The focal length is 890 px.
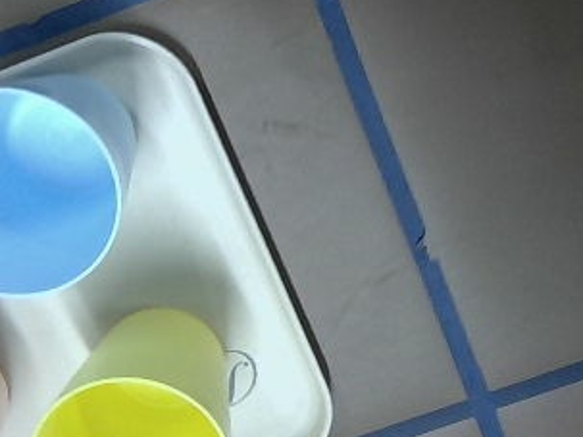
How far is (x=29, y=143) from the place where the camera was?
382mm

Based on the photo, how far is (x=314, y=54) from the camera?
0.375m

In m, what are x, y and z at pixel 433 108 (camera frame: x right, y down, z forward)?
(0.062, -0.048, 0.383)

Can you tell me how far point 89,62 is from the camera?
37.1 centimetres

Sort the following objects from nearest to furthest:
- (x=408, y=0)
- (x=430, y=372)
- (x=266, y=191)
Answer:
1. (x=408, y=0)
2. (x=266, y=191)
3. (x=430, y=372)

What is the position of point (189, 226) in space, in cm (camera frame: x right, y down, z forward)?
(-4.5, 0.3, 39.8)

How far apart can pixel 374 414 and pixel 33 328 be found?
0.164 meters

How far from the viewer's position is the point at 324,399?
41.8cm

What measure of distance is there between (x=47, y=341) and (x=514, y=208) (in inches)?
8.69

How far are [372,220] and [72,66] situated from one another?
0.479ft

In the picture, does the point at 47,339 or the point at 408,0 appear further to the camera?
the point at 47,339

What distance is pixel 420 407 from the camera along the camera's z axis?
1.418ft

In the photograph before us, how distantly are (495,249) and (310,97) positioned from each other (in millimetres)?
110

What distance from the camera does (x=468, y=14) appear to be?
36.9cm

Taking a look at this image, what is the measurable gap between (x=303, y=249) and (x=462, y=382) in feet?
0.332

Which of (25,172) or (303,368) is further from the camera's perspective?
(303,368)

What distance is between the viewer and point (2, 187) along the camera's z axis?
0.369m

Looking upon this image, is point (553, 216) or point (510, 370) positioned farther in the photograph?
point (510, 370)

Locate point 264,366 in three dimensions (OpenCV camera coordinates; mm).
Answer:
(-12, 68, 422)

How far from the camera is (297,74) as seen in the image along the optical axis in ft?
1.240

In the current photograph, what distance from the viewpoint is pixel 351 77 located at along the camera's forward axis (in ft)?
1.242

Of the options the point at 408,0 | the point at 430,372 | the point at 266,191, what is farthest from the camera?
the point at 430,372

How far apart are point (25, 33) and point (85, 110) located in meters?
0.083
